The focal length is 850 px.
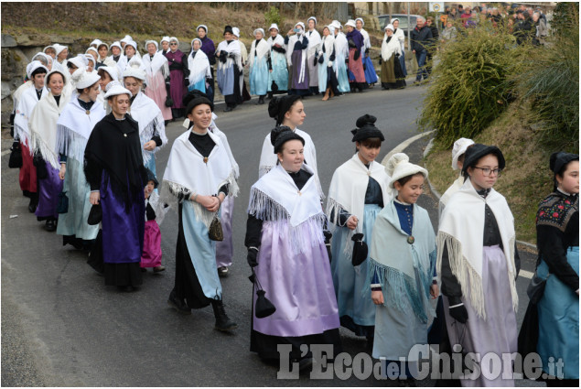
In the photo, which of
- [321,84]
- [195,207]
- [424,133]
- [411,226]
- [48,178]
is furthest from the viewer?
[321,84]

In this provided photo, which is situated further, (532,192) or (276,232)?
(532,192)

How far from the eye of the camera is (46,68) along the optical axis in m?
12.5

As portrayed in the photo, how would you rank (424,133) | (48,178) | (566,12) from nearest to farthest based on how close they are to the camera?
1. (48,178)
2. (566,12)
3. (424,133)

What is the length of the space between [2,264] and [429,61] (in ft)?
27.0

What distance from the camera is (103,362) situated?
6.92 meters

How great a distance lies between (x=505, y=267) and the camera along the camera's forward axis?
5.86 m

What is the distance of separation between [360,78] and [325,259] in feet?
58.0

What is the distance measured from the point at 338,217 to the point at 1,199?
7.72 metres

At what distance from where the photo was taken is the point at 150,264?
929 cm

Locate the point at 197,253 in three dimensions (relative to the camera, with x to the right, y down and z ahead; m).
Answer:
(-0.86, 0.54, 7.77)

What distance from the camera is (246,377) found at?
21.6 feet

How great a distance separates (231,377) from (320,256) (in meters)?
1.17

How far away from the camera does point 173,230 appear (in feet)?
36.4

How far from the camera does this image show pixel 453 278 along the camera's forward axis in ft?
19.0

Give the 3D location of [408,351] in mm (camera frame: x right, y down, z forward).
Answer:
(871, 1154, 6242)

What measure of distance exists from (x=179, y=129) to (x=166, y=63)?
180 cm

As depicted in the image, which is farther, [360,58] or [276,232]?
[360,58]

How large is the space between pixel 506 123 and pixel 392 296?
7.64 meters

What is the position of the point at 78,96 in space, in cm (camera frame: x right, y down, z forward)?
(-254, -117, 1014)

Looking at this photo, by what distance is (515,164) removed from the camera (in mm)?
12258

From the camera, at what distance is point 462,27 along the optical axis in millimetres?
14172
